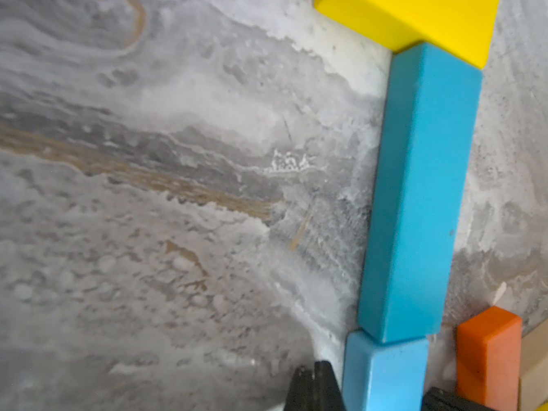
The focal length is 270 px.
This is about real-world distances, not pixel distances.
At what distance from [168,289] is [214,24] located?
0.211ft

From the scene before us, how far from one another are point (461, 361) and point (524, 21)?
0.487ft

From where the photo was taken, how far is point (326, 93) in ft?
0.277

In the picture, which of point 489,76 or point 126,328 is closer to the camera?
point 126,328

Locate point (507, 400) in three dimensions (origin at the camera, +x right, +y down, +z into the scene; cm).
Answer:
(11.6, 9.1, 11.7)

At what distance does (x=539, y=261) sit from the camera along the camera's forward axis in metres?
0.136

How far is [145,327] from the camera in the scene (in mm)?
76

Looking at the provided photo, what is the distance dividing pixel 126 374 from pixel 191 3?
88 millimetres

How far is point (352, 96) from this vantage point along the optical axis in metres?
0.087

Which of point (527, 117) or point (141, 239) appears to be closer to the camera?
point (141, 239)

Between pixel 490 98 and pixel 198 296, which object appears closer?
pixel 198 296

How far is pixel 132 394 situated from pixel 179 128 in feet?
0.218

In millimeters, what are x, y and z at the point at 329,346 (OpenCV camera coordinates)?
(20, 48, 95)

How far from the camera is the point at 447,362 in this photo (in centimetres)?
11.9

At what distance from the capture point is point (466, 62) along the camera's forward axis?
8.1cm

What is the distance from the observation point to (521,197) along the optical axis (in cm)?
12.3

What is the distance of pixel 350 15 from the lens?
0.252ft

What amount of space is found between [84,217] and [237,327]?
47 millimetres

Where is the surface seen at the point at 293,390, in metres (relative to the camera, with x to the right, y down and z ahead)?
(0.006, 0.050, 0.077)

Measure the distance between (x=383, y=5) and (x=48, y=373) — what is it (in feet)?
0.385

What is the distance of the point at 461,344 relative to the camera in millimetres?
117
